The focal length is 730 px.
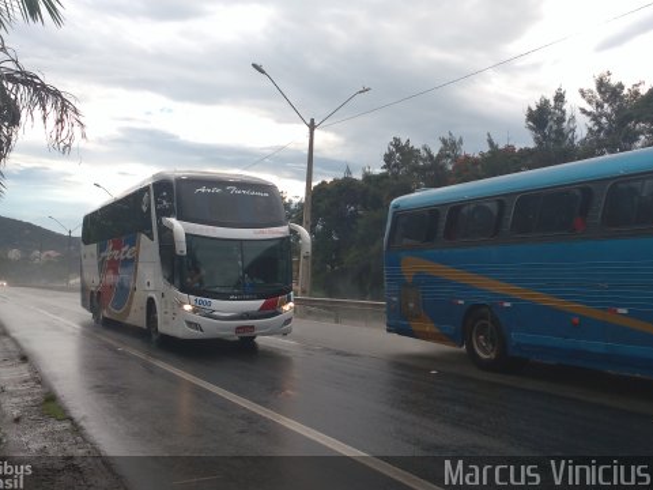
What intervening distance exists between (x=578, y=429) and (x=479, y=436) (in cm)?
110

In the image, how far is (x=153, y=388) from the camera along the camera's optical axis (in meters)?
10.4

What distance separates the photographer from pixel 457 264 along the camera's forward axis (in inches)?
478

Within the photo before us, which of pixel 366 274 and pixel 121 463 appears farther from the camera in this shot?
pixel 366 274

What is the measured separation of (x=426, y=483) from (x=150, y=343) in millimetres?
11819

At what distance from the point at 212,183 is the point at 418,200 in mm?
4198

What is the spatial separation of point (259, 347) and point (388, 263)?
349cm

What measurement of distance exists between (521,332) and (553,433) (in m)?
3.64

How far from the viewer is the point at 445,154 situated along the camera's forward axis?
44963 mm

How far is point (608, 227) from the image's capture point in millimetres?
9313

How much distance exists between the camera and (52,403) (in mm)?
9480

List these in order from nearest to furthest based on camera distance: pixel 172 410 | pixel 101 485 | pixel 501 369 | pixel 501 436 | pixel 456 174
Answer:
pixel 101 485 → pixel 501 436 → pixel 172 410 → pixel 501 369 → pixel 456 174

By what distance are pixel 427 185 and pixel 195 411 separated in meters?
35.5

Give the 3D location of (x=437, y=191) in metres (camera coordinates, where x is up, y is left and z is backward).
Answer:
(0.96, -1.99, -13.08)

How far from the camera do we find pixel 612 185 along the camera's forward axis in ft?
30.7

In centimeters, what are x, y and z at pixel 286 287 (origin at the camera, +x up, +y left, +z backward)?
(-86, 80, -1482)

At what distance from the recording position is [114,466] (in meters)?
6.49

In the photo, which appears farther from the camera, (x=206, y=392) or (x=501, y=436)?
(x=206, y=392)

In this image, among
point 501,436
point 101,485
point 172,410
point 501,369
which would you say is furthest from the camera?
point 501,369

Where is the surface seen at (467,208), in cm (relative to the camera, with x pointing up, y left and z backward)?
(60, -233, -1203)

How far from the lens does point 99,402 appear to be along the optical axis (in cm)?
946

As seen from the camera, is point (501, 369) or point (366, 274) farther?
point (366, 274)

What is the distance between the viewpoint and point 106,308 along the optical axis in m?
21.0
